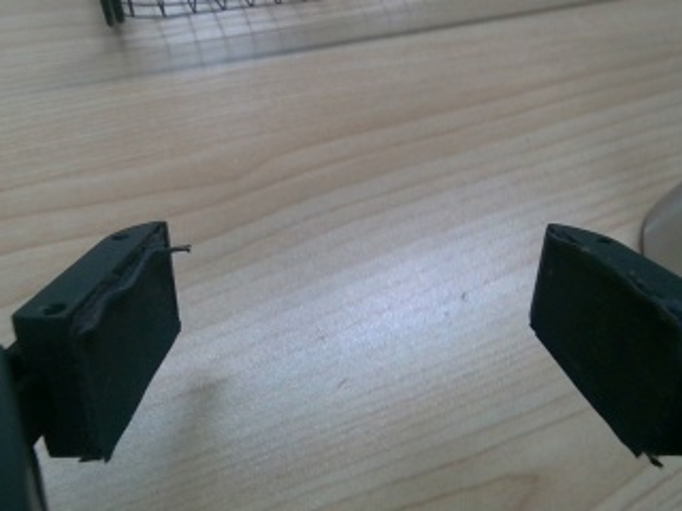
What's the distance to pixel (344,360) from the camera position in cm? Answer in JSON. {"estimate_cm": 13.6}
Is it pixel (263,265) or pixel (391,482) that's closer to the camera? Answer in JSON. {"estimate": "pixel (391,482)"}
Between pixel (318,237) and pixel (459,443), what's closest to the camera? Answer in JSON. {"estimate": "pixel (459,443)"}
